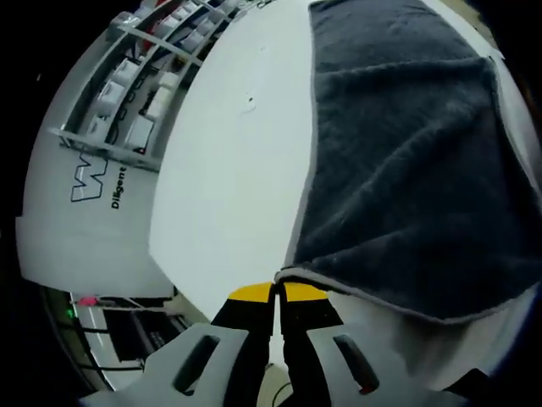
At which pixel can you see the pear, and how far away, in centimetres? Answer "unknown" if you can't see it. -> unknown
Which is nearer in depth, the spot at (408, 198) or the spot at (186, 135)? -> the spot at (408, 198)
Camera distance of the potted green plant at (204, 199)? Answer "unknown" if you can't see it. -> unknown
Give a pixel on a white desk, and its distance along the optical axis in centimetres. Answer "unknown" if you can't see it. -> (229, 195), 32.6 cm
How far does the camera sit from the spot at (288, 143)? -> approximately 26.1 cm
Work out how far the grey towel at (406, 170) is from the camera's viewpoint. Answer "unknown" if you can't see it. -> approximately 13.8 cm
